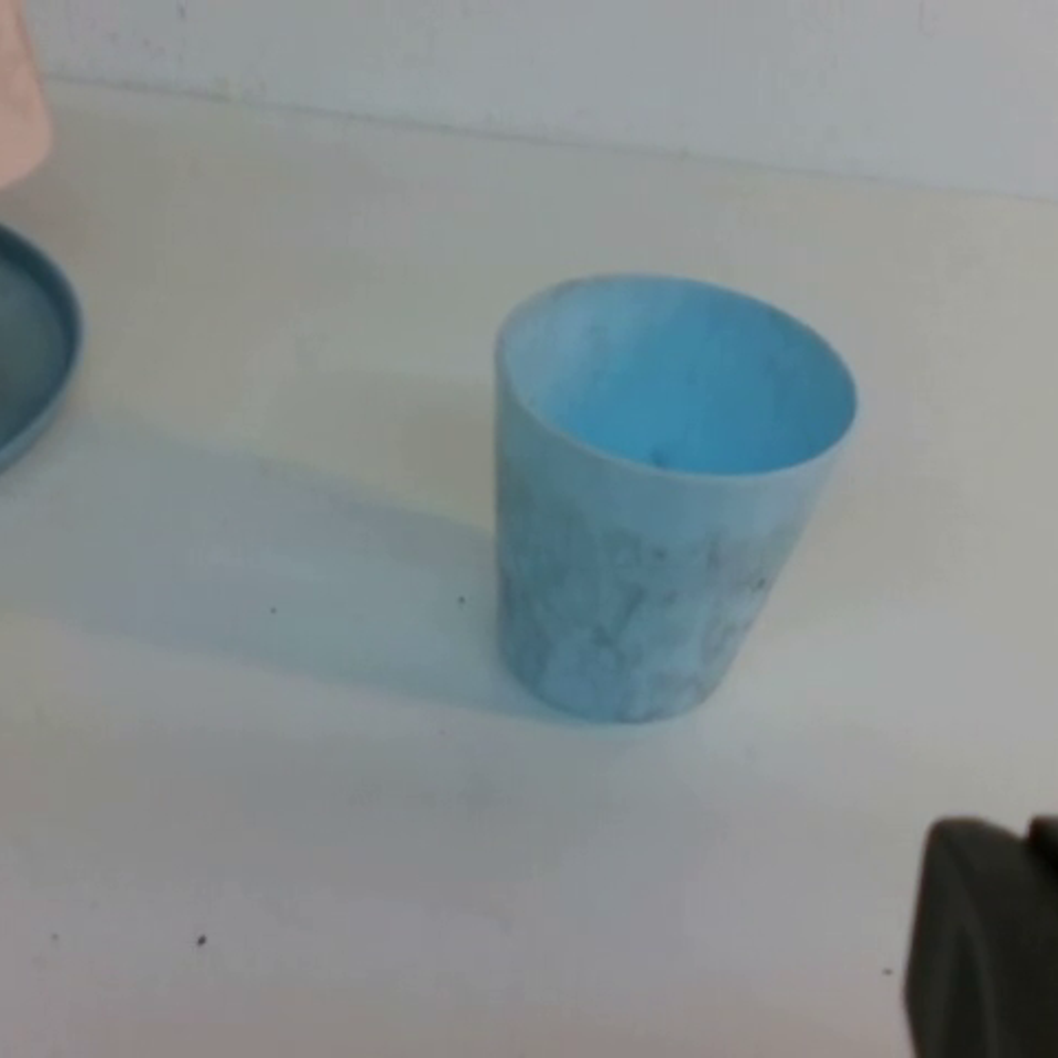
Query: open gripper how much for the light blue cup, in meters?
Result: Maybe 0.068 m.
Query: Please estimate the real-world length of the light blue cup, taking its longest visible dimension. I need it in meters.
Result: It's 0.104 m long.
